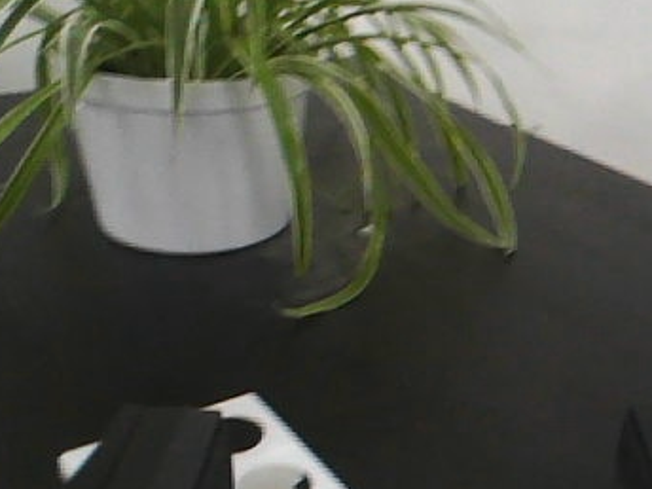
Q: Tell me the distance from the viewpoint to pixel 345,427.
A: Pixel 345,427 sits about 475 millimetres away.
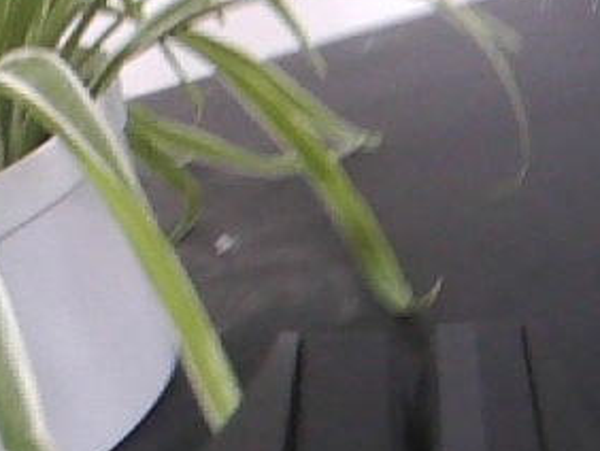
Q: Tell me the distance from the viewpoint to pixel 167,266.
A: Pixel 167,266 sits about 261 millimetres away.
